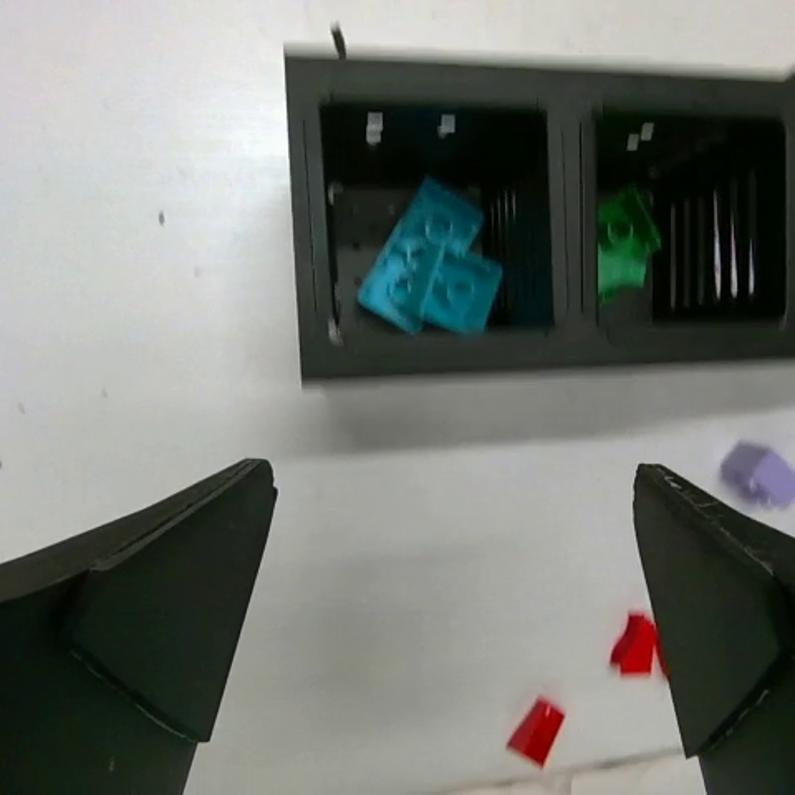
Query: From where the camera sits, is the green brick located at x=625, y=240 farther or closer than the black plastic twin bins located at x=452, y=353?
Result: Farther.
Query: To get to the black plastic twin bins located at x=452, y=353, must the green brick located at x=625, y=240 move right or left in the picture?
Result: Left.
